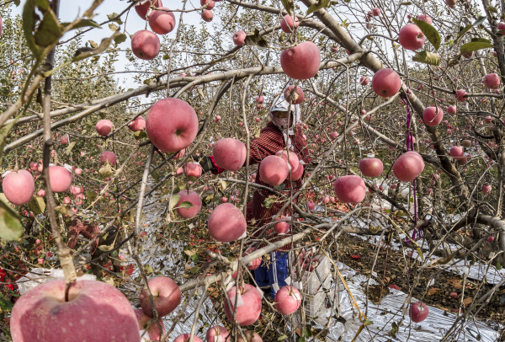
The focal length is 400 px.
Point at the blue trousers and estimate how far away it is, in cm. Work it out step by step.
Position in the image: (268, 272)
Endpoints: (262, 286), (287, 252)
Size in pixels = √((287 - 262)² + (286 - 252)²) = 42 px
Actual size ≈ 29.4 cm
Distance from the camera = focal length · actual size / size in pixels = 400 · 29.4 / 42 = 280.0 cm
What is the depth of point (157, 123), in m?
0.961
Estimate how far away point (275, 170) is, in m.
1.294
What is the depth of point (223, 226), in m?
1.089
